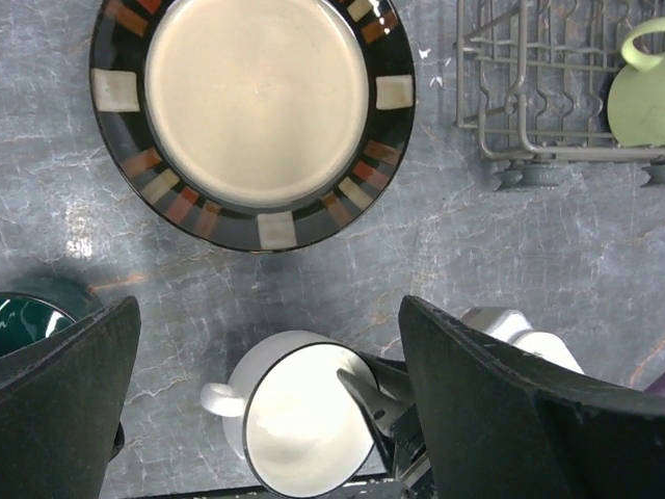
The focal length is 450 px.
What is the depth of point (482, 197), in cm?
38.1
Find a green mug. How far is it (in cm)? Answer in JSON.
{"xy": [3, 319], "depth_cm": 27.7}
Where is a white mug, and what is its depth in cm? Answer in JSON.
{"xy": [296, 430], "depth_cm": 33.6}
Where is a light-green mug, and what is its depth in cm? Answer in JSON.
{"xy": [658, 98], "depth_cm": 35.3}
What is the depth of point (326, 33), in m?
0.322
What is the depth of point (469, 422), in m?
0.097
